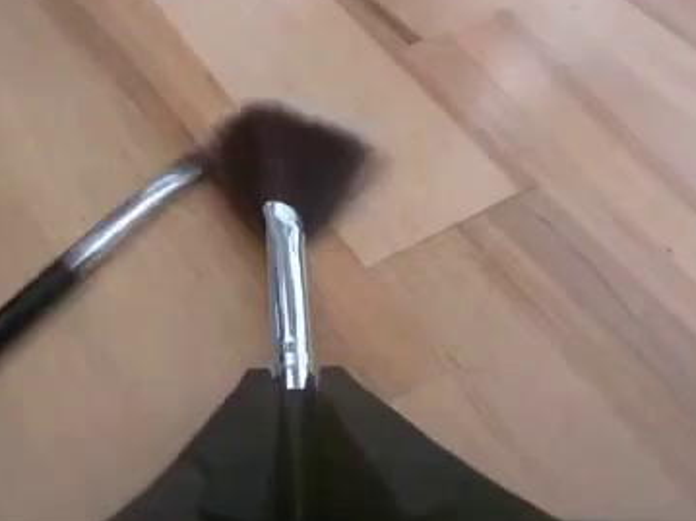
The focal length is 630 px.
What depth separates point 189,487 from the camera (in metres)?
0.063

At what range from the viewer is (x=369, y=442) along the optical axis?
0.080m

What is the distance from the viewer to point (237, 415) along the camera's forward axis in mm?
84

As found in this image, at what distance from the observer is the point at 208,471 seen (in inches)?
2.63
